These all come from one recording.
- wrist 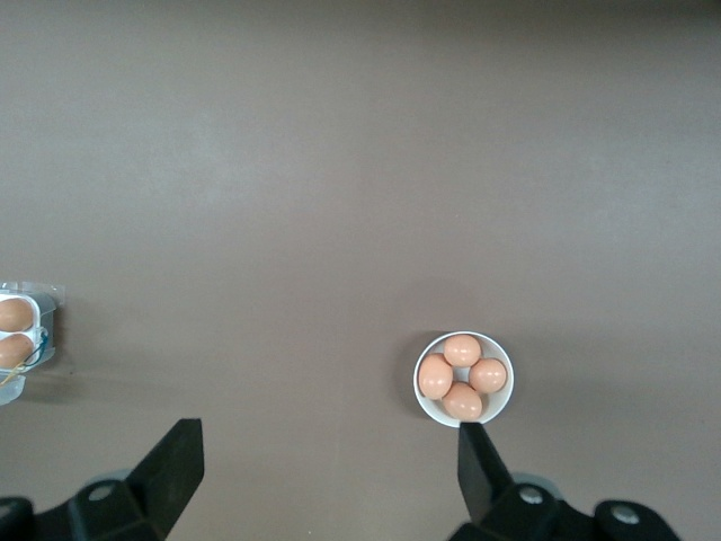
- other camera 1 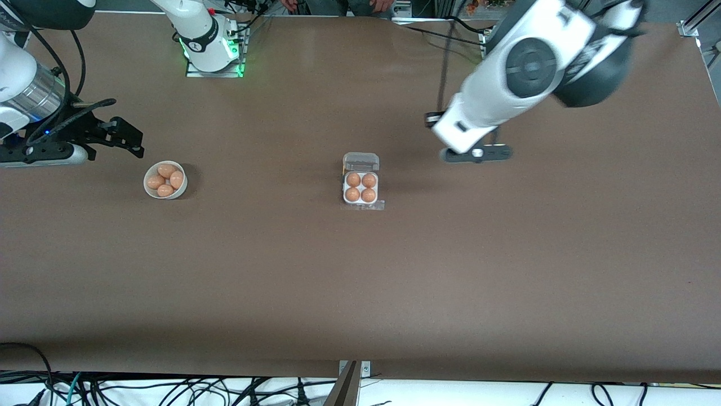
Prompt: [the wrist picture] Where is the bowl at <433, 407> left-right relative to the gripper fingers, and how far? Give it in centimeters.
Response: right: 9.9

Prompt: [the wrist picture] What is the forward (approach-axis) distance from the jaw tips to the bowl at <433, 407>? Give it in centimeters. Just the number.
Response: 35.1

